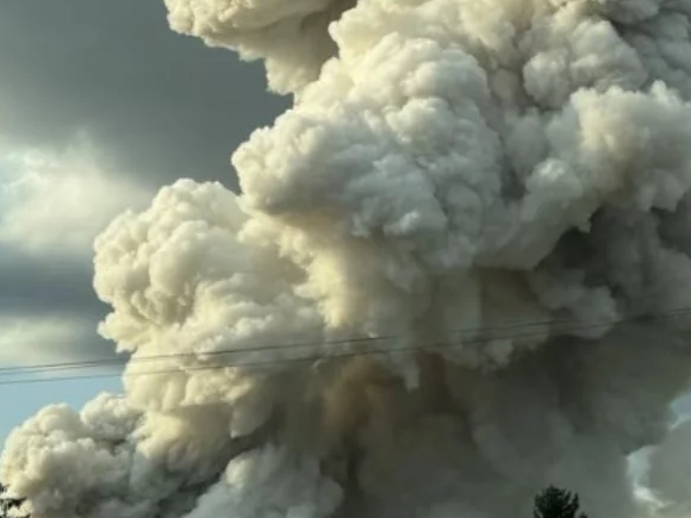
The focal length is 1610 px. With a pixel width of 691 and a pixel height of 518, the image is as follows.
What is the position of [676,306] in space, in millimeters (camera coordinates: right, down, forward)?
(9528, 1367, 45960)

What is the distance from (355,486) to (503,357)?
10.0 m

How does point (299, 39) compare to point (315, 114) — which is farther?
point (299, 39)

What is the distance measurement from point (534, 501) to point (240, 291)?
52.9ft

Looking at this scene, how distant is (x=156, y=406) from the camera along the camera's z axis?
50.7m

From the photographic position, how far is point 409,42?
43.5 meters

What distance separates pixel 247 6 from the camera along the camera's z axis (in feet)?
159

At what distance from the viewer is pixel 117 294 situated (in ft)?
162

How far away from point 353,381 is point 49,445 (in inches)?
413

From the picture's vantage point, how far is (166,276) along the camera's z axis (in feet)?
153

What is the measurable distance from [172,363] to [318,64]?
35.7 ft

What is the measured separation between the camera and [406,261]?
43366 mm

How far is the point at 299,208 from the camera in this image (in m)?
42.4

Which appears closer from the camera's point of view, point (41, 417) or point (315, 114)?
point (315, 114)

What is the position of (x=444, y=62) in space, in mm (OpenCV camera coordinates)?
(2640, -5205, 42283)

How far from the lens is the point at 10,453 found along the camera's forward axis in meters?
55.6

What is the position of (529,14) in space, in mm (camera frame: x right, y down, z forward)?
(5267, -6985, 45551)

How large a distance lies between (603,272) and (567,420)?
5397mm

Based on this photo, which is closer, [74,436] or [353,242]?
[353,242]

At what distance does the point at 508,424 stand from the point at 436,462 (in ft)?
15.5

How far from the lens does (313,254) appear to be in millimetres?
45761
